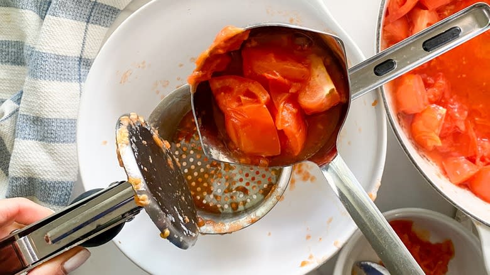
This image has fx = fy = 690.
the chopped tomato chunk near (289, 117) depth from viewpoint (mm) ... 387
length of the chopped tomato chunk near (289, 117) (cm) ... 4
